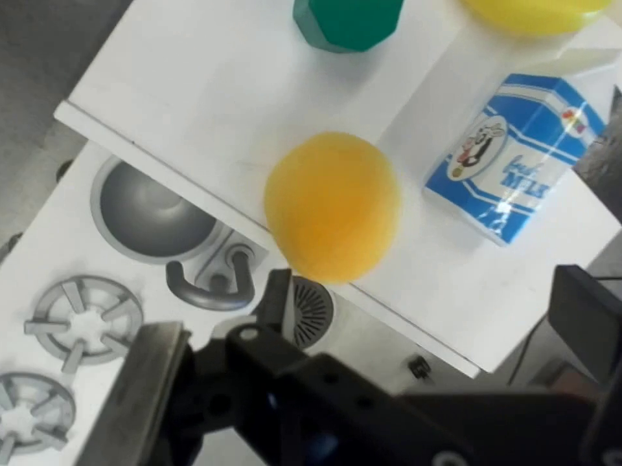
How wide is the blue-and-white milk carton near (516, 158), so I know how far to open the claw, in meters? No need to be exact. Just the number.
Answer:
0.05
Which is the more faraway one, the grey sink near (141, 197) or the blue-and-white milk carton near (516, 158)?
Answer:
grey sink
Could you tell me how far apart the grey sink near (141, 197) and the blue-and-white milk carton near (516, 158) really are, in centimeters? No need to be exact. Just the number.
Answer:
53
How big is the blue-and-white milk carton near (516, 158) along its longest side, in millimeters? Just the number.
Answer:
109
